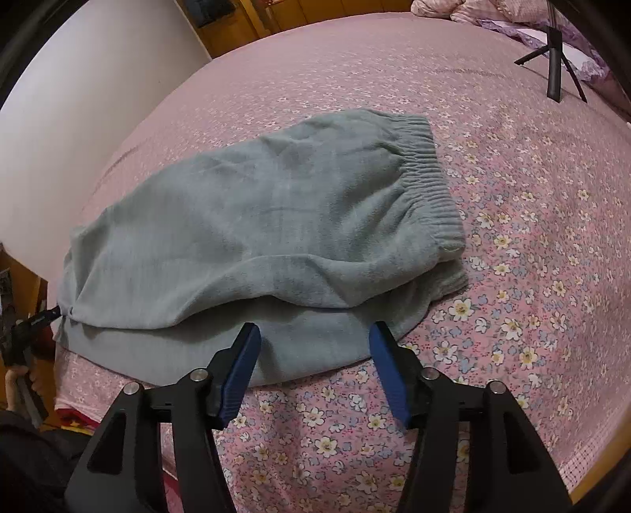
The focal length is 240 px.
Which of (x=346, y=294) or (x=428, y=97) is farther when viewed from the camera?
(x=428, y=97)

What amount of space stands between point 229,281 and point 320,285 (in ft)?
0.158

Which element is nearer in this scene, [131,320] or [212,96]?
[131,320]

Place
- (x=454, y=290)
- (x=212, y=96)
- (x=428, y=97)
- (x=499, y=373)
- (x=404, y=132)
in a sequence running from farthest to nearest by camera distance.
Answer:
1. (x=212, y=96)
2. (x=428, y=97)
3. (x=404, y=132)
4. (x=454, y=290)
5. (x=499, y=373)

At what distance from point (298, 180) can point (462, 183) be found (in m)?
0.110

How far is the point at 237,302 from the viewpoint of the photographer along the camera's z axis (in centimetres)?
13.6

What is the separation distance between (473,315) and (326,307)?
0.074 metres

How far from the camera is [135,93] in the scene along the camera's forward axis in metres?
1.364

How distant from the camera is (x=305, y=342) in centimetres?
11.7

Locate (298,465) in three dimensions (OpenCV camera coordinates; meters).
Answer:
(-0.005, 0.101, 0.091)

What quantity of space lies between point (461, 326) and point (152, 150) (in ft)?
1.820

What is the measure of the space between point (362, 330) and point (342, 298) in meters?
0.018

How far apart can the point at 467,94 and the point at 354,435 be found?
1.074 feet

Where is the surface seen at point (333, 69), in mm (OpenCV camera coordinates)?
(39, -319, 294)

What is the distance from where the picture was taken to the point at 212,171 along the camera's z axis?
0.567 feet

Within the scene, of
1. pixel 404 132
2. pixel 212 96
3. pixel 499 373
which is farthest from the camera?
pixel 212 96

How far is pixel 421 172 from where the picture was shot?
4.79 inches

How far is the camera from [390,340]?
9.2cm

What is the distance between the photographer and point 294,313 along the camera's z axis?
12.2cm

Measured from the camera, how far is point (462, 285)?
0.103 m

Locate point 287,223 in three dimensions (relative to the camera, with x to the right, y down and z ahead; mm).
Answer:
(-12, -24, 134)

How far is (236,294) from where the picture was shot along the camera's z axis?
0.122 metres

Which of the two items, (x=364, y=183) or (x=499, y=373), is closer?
(x=499, y=373)
